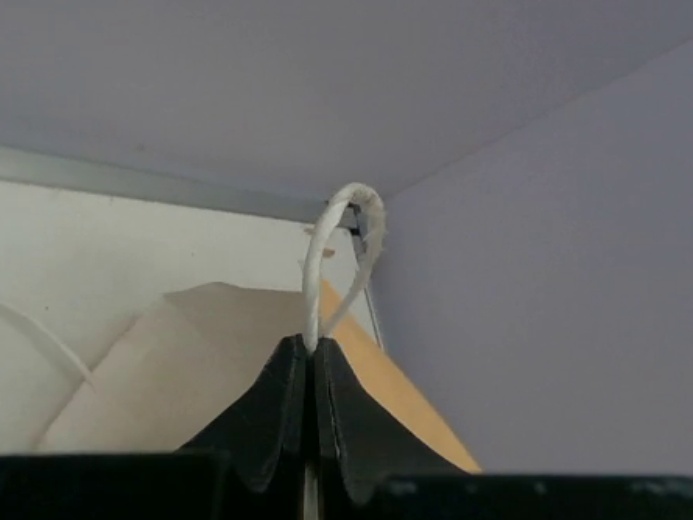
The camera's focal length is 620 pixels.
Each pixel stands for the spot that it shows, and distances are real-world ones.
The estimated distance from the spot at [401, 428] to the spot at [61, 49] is 28 cm.
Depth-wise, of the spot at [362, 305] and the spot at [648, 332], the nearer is the spot at [648, 332].
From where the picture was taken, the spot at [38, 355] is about 31 cm away.
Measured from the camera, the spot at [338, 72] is 37 cm away.
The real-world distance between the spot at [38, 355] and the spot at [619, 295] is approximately 40 cm.
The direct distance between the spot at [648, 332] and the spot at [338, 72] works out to 30 cm.
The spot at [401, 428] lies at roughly 9 cm from the camera.
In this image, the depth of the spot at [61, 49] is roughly 29 cm.
